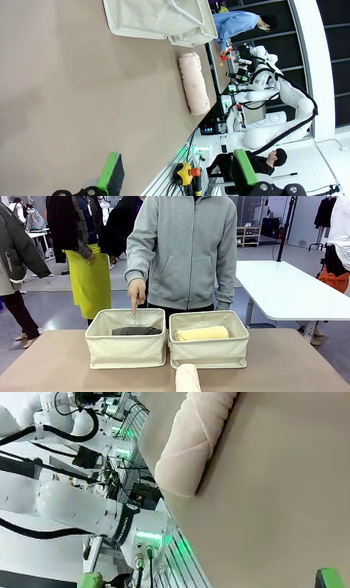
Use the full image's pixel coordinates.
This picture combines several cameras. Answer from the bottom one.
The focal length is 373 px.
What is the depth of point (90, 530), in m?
1.014
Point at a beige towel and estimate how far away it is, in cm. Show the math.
Location: (199, 427)
Opposite edges: (173, 418), (219, 436)
Span in pixels = sqrt((219 - 173)^2 + (436 - 418)^2) = 49 px
Physical span: about 7.9 cm
Depth = focal length * physical span / span in pixels = 373 * 7.9 / 49 = 60.1 cm
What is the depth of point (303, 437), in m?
0.392
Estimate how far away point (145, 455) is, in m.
1.038
